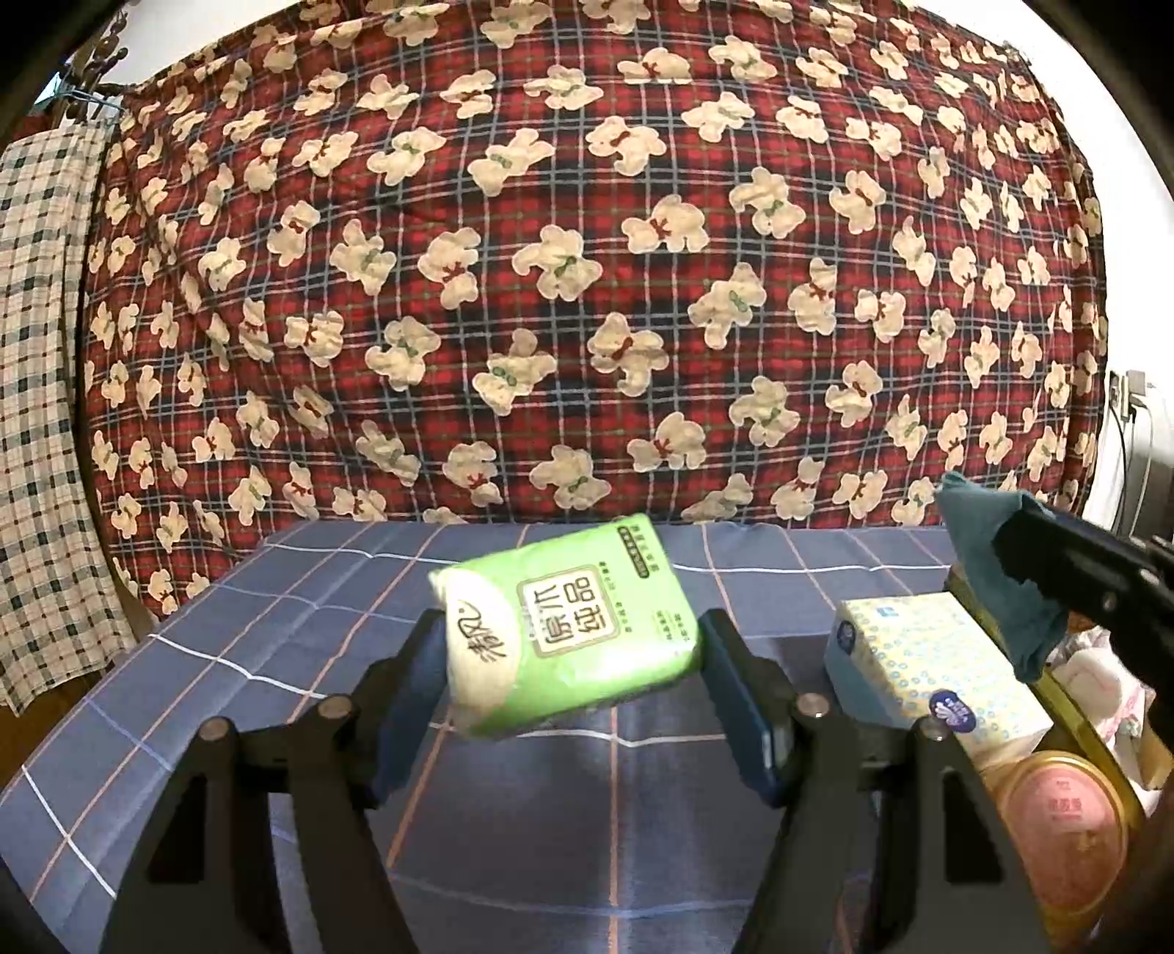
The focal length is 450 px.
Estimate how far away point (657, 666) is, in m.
0.106
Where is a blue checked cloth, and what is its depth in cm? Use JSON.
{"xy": [613, 829], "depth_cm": 15.2}
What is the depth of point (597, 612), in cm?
11.4
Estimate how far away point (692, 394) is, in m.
0.401
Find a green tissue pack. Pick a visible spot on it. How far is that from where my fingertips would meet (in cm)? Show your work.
Where the fingertips would meet: pixel (573, 618), depth ~ 13.1 cm
Green tissue pack: pixel (577, 621), depth ~ 11.2 cm
Ahead = object depth - fingertip depth = 11.2 - 13.1 = -1.9 cm
Right of the fingertips ~ 0.1 cm
Down from the fingertips ~ -0.4 cm
Distance = sqrt(ahead**2 + right**2 + down**2) = sqrt((-1.9)**2 + 0.1**2 + (-0.4)**2) = 1.9 cm
